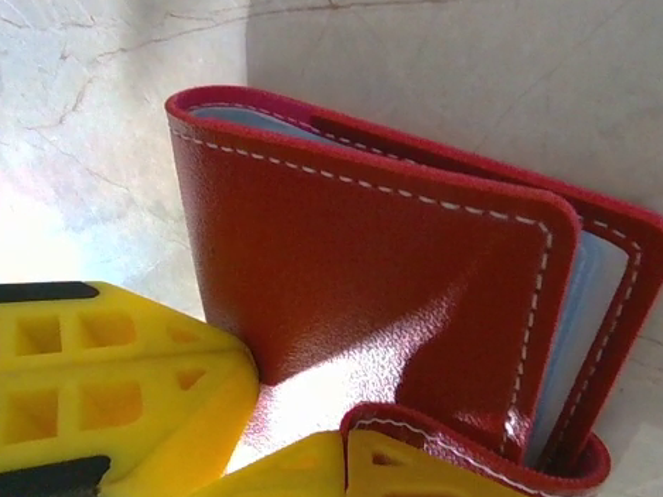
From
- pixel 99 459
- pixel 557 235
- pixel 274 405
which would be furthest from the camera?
pixel 274 405

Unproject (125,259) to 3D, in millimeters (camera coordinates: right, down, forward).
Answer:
(-57, 3, 155)

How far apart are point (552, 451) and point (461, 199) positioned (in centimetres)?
4.9

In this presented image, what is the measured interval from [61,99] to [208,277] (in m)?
0.07

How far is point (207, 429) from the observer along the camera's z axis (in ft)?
0.34

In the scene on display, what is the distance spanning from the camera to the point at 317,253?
8.7 cm

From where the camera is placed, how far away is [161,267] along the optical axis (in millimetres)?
146

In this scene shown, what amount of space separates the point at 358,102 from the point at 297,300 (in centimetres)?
3.5

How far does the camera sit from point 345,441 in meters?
0.09

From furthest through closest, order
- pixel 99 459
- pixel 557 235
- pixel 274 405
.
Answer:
pixel 274 405 → pixel 99 459 → pixel 557 235

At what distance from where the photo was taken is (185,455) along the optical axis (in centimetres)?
9.8

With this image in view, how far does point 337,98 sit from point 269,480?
6.0cm

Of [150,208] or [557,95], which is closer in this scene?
[557,95]

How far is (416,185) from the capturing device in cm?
7.1

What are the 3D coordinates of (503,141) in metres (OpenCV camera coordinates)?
(0.025, -0.015, 0.080)

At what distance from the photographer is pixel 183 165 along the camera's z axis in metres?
0.10

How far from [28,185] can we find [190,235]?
0.09 m

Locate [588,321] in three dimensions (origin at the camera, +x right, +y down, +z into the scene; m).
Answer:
(0.036, 0.010, 0.076)

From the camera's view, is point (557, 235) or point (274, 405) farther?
point (274, 405)

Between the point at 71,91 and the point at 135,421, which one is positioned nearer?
the point at 135,421

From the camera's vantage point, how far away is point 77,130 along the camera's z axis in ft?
0.46

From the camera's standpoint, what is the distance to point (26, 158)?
0.16 metres
